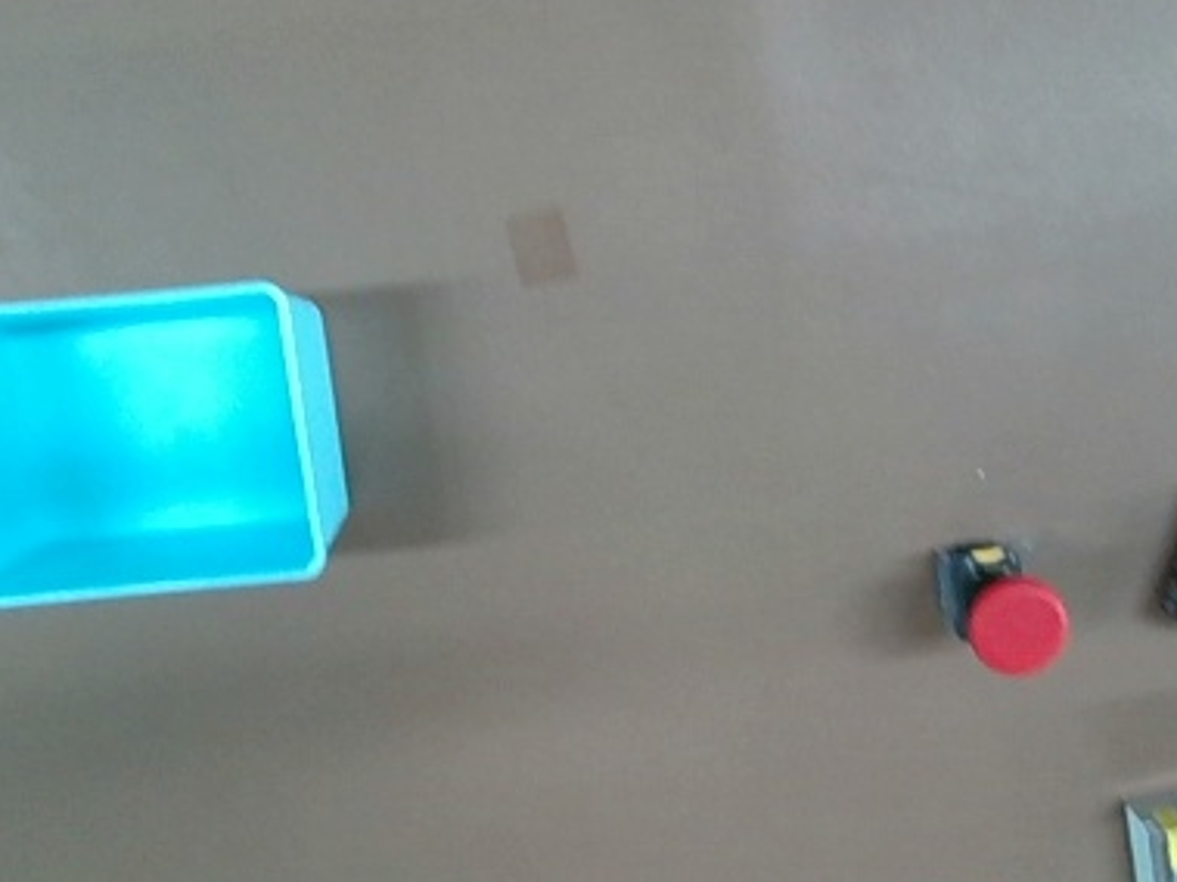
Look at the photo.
### 9 centimetres of clearance, enough for the red button? Answer yes or no.
Yes.

### Find the depth of the blue box located at x=125, y=445.
Maybe 50.4 centimetres.

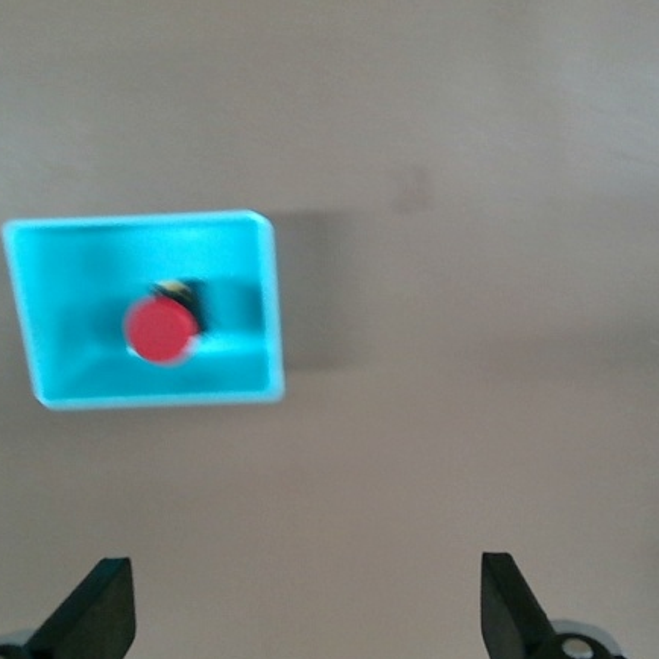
### Find the depth of the red button.
Maybe 33.2 centimetres.

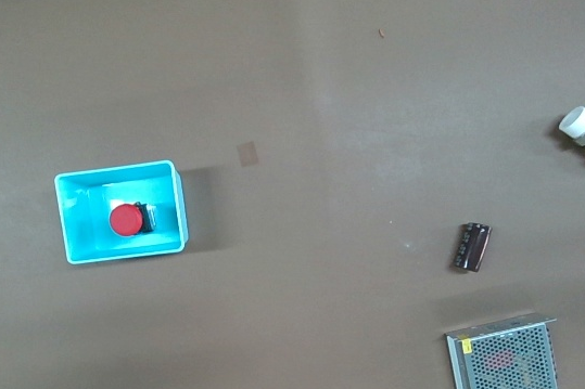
### Find the depth of the blue box.
Maybe 56.8 centimetres.

